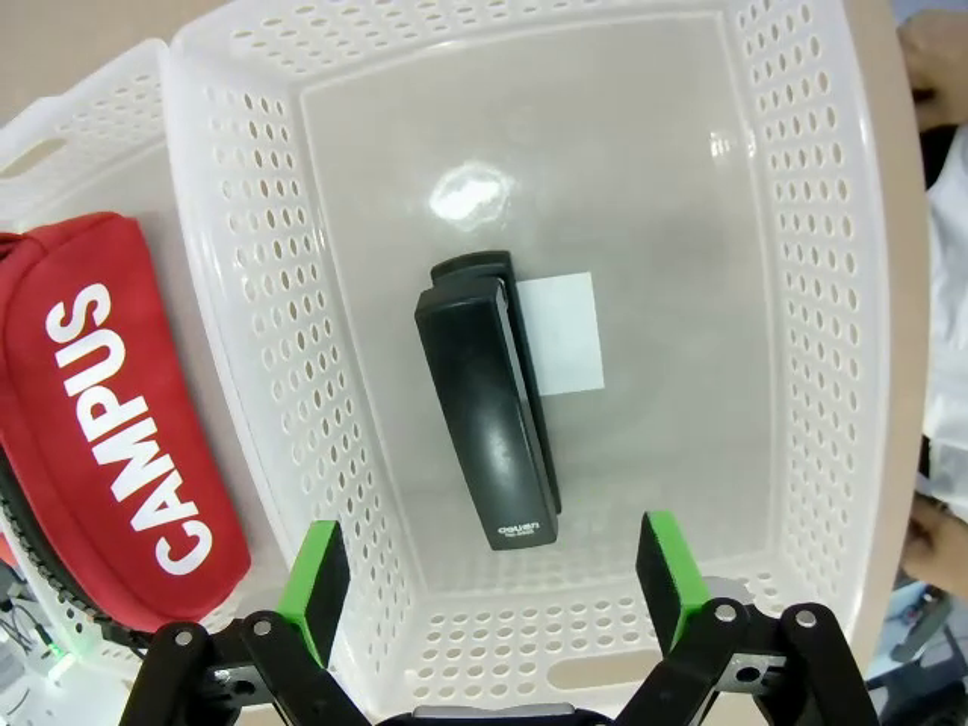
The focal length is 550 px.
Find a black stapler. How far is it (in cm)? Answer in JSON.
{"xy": [487, 422], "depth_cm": 19.0}
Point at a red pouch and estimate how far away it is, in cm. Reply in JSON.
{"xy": [114, 440], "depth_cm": 21.3}
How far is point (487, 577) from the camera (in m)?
0.266
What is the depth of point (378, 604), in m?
0.233
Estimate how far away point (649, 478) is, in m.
0.242
